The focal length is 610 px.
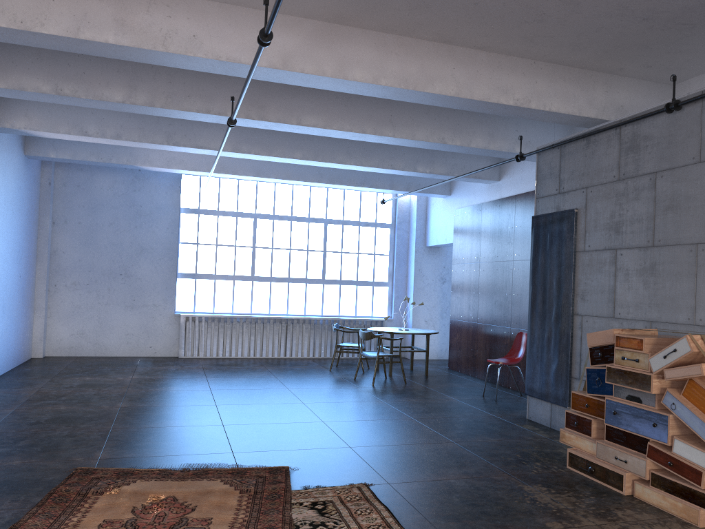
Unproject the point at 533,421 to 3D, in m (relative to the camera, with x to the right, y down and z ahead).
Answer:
(1.89, 1.74, 7.40)

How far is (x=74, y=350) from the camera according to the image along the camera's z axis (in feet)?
38.1

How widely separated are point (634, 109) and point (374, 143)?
166 inches

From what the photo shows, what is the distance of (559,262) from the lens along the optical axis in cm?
699

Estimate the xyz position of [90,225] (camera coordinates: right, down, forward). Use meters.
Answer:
(-5.53, -1.00, 11.71)

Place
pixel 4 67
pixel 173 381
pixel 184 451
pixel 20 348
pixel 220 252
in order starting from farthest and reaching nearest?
pixel 220 252 → pixel 20 348 → pixel 173 381 → pixel 4 67 → pixel 184 451

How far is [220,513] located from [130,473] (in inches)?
45.8

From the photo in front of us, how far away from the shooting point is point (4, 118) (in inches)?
320

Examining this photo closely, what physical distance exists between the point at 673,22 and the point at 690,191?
149 centimetres

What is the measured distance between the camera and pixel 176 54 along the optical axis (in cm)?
521

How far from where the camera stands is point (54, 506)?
156 inches

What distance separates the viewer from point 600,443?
202 inches

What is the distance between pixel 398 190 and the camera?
39.4 feet

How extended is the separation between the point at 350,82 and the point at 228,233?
24.7ft

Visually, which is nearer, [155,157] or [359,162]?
[359,162]

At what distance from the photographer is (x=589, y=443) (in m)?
5.30

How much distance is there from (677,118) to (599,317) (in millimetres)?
2080

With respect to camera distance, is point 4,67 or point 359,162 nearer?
point 4,67

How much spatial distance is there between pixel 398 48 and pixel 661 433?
4084mm

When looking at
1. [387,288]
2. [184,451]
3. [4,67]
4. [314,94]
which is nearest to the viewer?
[184,451]

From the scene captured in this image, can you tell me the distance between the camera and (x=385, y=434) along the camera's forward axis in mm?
6400

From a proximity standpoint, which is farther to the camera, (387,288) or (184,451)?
(387,288)

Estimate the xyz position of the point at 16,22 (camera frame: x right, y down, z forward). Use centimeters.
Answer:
(-286, -202, 482)
